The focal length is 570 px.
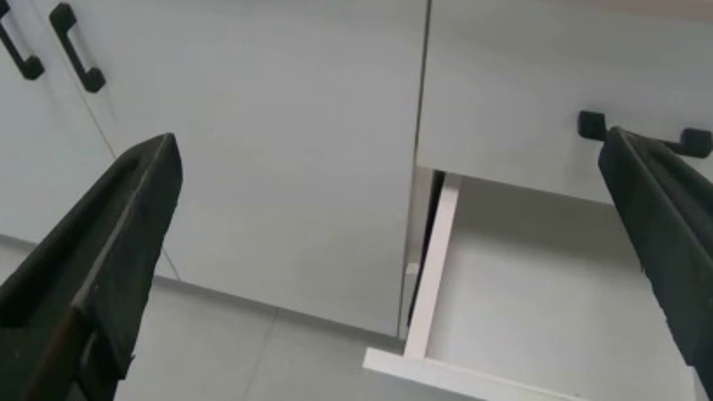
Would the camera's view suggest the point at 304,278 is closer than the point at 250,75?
No

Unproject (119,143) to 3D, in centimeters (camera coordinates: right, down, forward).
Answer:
(-26.9, -6.4, 62.8)

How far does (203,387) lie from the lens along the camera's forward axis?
85.4cm

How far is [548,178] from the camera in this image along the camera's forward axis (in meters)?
0.499

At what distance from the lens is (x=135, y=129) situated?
597 millimetres

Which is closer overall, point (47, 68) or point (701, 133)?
point (701, 133)

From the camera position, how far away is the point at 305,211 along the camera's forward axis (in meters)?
0.635

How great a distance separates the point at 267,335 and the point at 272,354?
3.2 centimetres

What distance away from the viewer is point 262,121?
532 mm

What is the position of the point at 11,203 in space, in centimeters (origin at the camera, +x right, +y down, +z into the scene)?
(-51.3, 0.4, 82.4)

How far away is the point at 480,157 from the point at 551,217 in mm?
250

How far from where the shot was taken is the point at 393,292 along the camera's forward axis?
0.732 metres

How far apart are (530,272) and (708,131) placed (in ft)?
0.944

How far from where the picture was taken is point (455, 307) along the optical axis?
0.637 meters

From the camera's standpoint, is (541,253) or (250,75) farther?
(541,253)

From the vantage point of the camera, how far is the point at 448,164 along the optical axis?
515 millimetres

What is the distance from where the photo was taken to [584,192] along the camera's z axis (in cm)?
50.3

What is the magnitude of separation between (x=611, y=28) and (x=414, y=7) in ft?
0.430

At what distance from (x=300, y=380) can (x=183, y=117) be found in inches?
18.62

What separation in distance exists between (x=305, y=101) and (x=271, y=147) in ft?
0.274

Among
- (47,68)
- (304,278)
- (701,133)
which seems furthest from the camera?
(304,278)

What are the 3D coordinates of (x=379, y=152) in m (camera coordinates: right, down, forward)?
(0.018, -0.045, 0.523)

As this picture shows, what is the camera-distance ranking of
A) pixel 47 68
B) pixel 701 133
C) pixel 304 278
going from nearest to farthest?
pixel 701 133
pixel 47 68
pixel 304 278
